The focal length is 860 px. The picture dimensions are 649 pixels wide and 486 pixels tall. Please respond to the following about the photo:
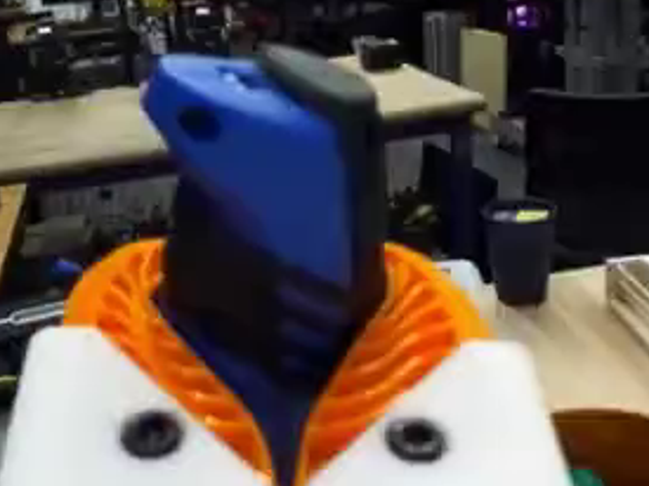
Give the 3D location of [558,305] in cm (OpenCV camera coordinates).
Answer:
(25.3, 6.7, 96.9)

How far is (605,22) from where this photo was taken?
4.162m

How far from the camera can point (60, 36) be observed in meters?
3.387

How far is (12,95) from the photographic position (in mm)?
3397

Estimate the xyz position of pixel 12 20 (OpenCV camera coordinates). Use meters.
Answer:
(-1.357, -0.972, 3.630)

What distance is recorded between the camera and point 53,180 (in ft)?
7.513

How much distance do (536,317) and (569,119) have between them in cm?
104.4

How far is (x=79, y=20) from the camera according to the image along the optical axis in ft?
12.759

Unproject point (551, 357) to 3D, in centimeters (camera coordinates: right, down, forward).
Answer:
(21.9, 11.1, 86.4)

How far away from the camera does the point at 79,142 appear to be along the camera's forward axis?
2.482m

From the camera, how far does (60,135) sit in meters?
2.599

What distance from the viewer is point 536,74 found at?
4724 millimetres

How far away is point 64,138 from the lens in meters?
2.559
